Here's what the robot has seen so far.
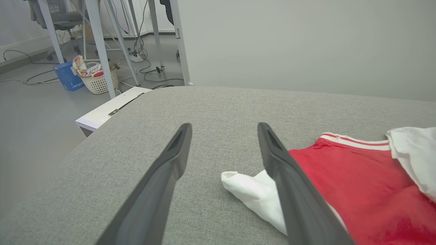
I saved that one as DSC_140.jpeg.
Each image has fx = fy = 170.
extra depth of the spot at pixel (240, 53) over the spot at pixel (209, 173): 37.8 cm
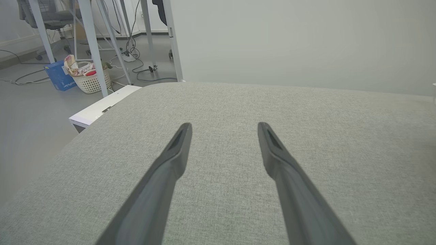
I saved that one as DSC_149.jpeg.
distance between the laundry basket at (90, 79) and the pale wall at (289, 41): 130.2 cm
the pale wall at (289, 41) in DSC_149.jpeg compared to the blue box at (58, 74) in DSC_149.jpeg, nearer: the pale wall
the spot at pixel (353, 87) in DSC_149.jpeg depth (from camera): 58.2 cm
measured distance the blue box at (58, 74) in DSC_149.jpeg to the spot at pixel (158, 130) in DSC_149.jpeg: 146.4 cm
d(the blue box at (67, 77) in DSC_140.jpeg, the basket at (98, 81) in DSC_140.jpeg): 29.1 cm
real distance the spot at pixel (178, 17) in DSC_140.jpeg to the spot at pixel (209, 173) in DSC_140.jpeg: 56.6 cm
